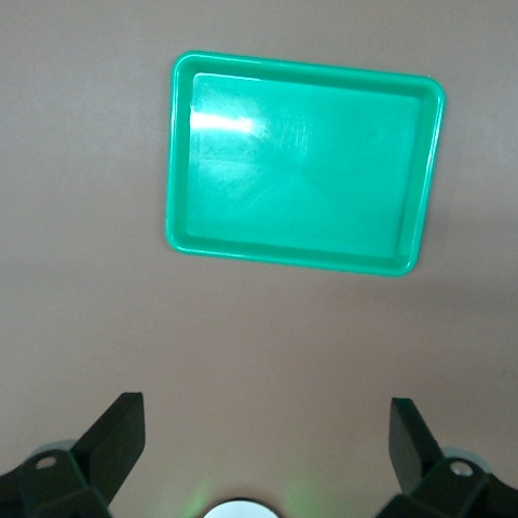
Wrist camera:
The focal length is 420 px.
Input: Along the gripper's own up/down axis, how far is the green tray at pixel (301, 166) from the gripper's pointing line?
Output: 6.1 inches up
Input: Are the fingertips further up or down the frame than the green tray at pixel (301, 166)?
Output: down
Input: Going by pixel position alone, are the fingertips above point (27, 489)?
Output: yes
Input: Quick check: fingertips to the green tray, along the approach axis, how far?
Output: 15.9 inches
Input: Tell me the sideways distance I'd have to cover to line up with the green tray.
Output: 0.8 inches right
